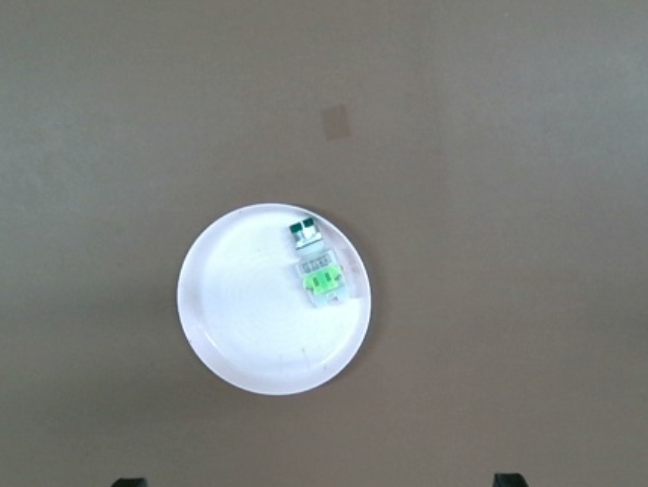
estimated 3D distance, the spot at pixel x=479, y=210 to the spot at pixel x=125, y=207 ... 34.1 centimetres
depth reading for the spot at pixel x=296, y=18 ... 54.7 centimetres
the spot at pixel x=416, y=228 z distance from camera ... 55.5 centimetres
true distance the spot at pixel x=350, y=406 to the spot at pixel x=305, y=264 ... 15.5 centimetres
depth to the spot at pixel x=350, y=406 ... 57.8 centimetres
